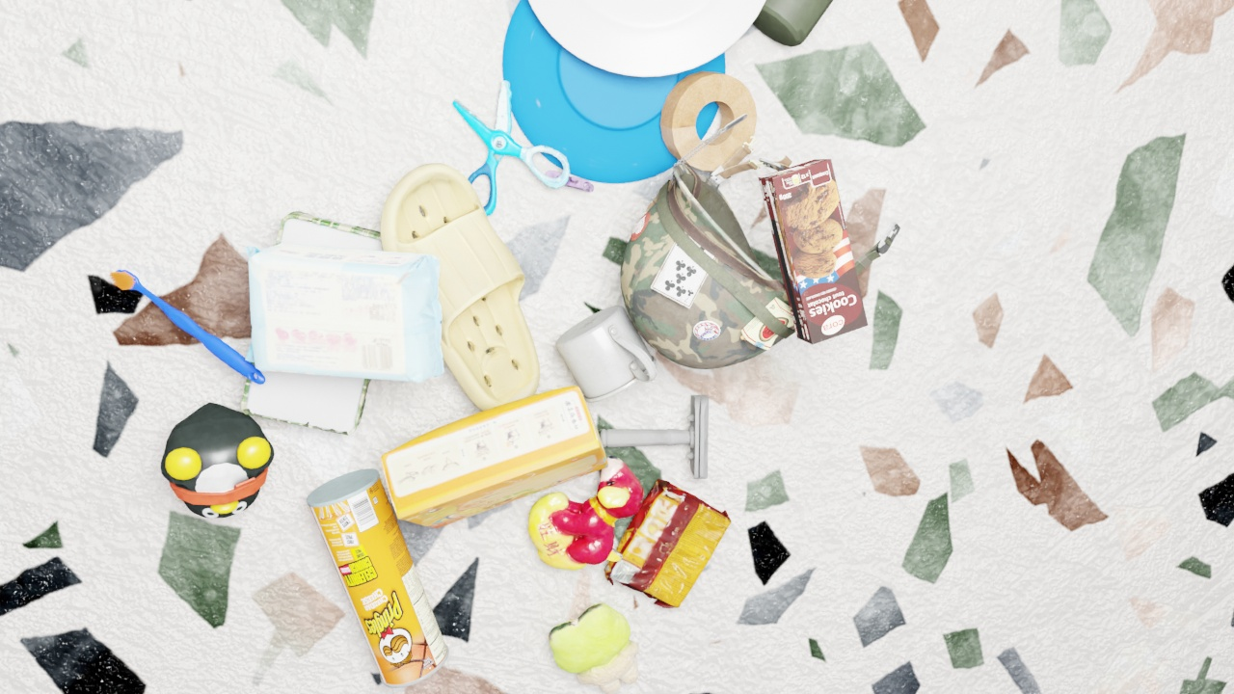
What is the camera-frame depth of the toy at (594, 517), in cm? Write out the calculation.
Opposite edges: (536, 550), (643, 488)
Actual span across the view ≈ 13.2 cm
Apparent span = sqrt((643 - 536)^2 + (550 - 488)^2) = 124 px
Focal length ≈ 880 px
Depth = focal length * actual span / apparent span = 880 * 13.2 / 124 = 93.7 cm
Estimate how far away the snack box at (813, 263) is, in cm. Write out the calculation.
Opposite edges: (795, 165), (834, 336)
Actual span across the view ≈ 14.4 cm
Apparent span = sqrt((834 - 795)^2 + (336 - 165)^2) = 175 px
Depth = focal length * actual span / apparent span = 880 * 14.4 / 175 = 72.4 cm
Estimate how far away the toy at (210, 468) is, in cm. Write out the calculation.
Opposite edges: (186, 417), (249, 505)
Actual span across the view ≈ 10.5 cm
Apparent span = sqrt((249 - 186)^2 + (505 - 417)^2) = 108 px
Depth = focal length * actual span / apparent span = 880 * 10.5 / 108 = 85.6 cm
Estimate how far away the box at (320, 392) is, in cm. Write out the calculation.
Opposite edges: (344, 223), (299, 426)
Actual span across the view ≈ 20.3 cm
Apparent span = sqrt((344 - 299)^2 + (426 - 223)^2) = 208 px
Depth = focal length * actual span / apparent span = 880 * 20.3 / 208 = 85.9 cm
